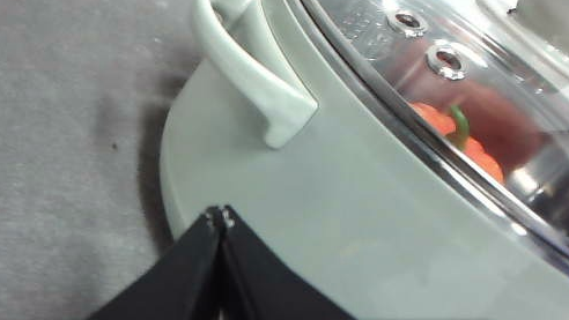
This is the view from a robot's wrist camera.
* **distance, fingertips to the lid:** 20.9 centimetres
